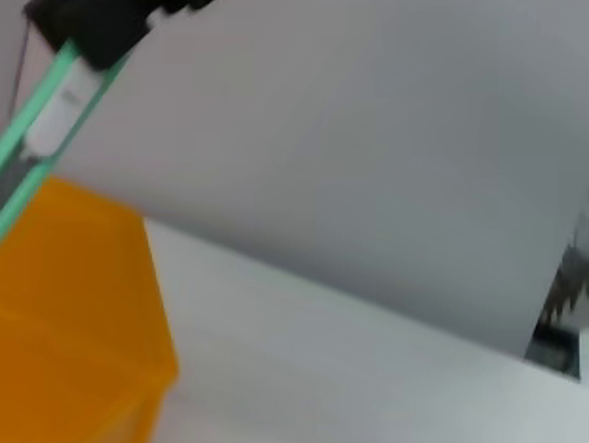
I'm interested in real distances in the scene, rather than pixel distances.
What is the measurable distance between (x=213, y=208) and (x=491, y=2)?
0.237 m

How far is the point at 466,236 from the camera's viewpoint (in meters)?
0.792

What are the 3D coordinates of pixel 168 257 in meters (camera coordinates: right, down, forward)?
(-0.082, 0.024, 0.755)

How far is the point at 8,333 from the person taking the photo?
49.2 centimetres

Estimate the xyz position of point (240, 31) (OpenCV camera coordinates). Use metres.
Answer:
(-0.036, -0.127, 0.779)

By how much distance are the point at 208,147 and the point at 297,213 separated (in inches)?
3.02

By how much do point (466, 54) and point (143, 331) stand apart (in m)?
0.363

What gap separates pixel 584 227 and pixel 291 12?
126.8 centimetres

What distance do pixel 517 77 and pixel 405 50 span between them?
7.6 cm

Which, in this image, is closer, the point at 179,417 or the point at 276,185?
the point at 179,417

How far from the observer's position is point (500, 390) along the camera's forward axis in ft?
2.316

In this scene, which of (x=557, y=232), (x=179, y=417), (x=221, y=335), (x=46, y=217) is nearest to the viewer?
(x=46, y=217)

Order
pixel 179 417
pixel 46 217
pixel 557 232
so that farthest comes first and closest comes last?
pixel 557 232 > pixel 179 417 > pixel 46 217

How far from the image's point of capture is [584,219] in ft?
6.347

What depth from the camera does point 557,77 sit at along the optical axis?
75.1 cm

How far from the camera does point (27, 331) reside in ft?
1.604

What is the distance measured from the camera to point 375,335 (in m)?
0.730

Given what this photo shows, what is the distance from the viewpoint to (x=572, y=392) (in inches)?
28.91

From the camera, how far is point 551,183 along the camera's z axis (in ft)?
2.531

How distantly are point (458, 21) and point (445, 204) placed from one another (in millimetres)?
124

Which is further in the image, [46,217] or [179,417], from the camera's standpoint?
[179,417]

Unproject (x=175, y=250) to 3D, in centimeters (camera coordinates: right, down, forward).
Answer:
(-7.8, 1.9, 76.9)

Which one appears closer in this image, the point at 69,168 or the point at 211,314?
the point at 211,314
